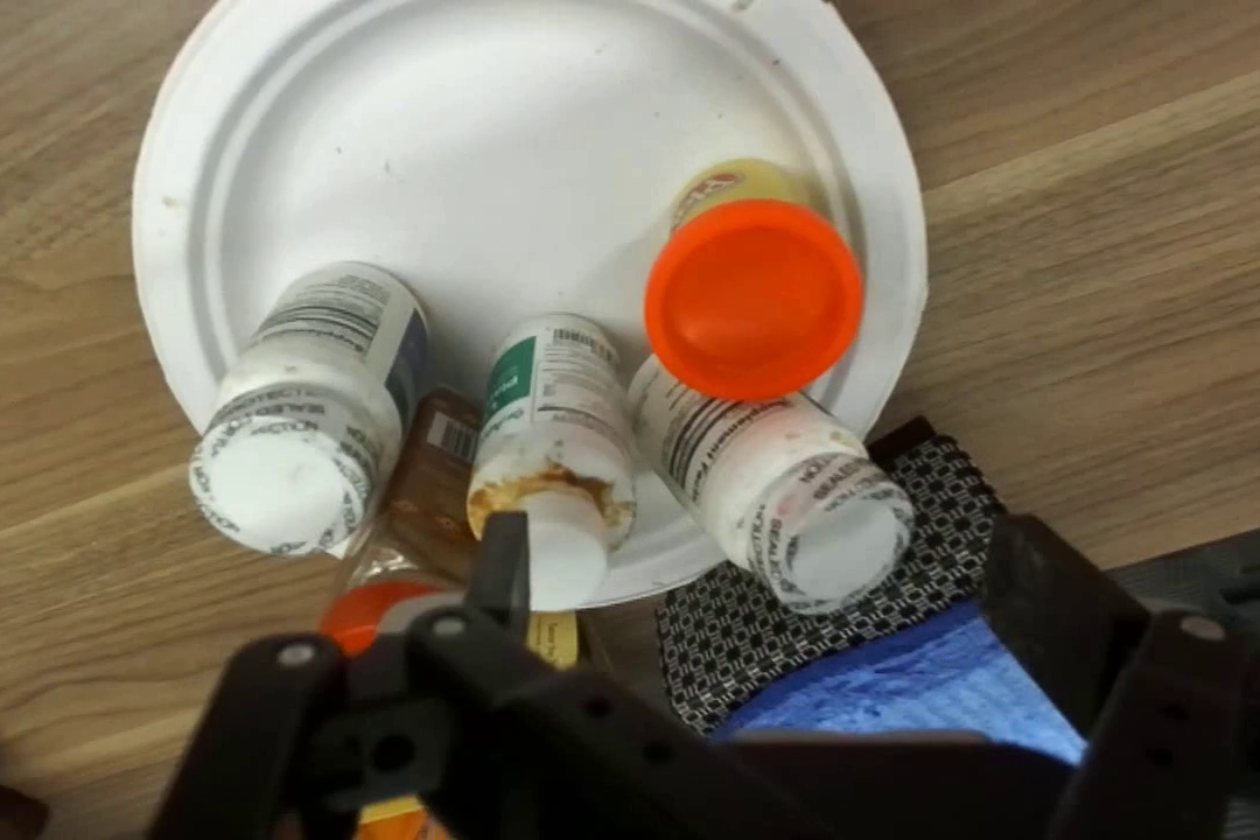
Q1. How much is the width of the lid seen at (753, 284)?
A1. 0.051 metres

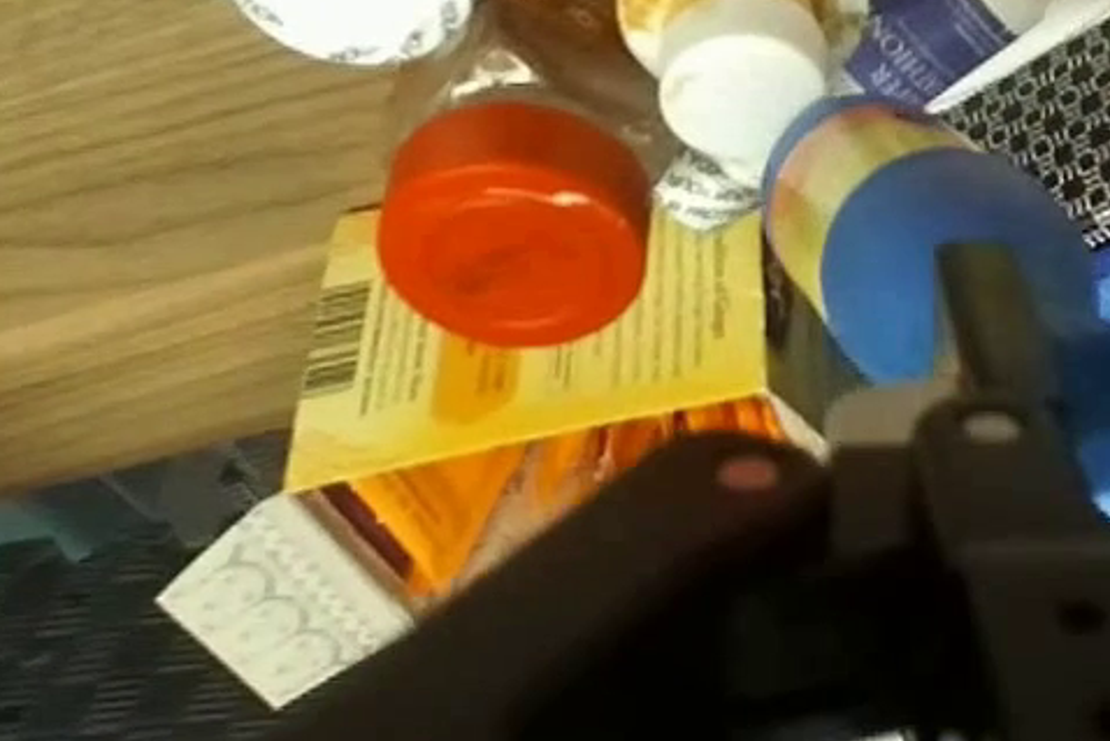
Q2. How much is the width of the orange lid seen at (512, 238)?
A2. 0.043 metres

